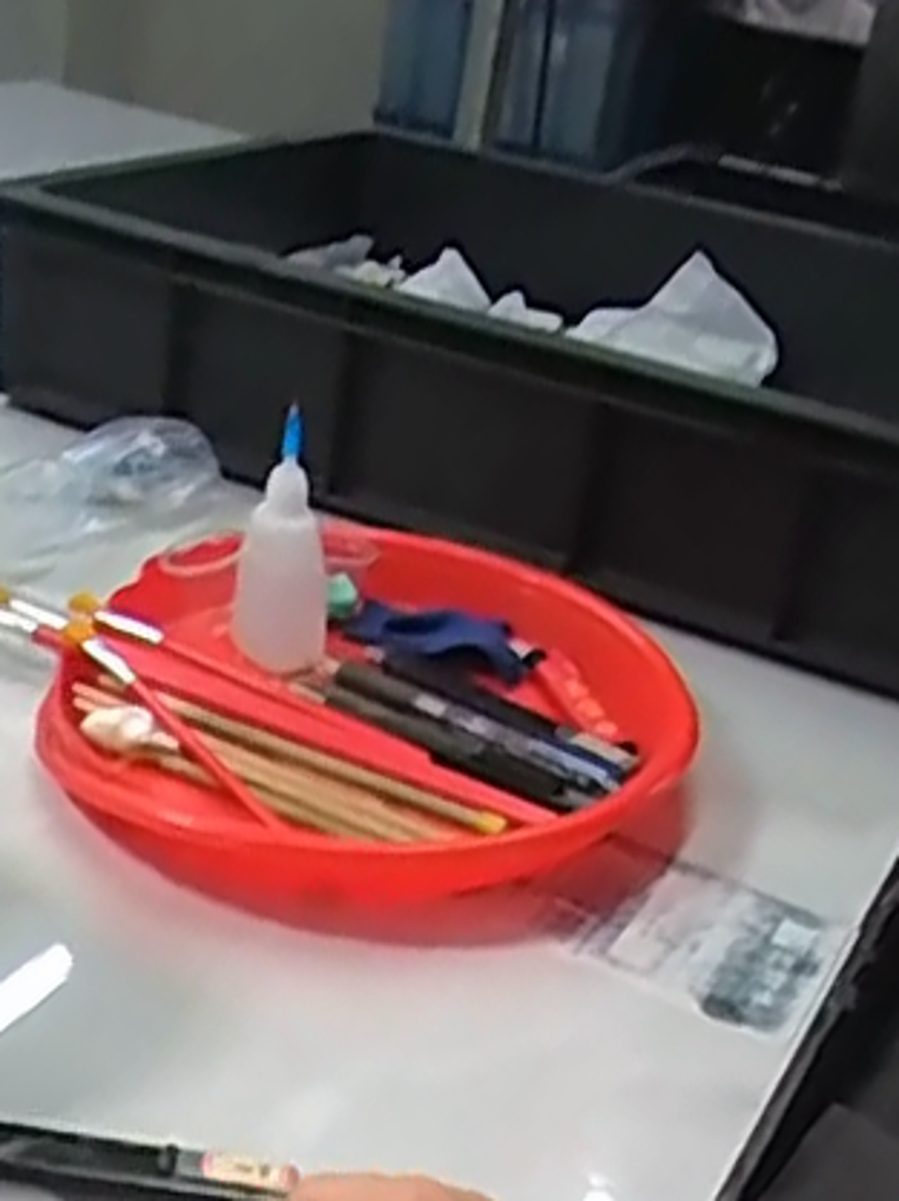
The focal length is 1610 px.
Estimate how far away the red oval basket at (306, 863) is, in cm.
62.9
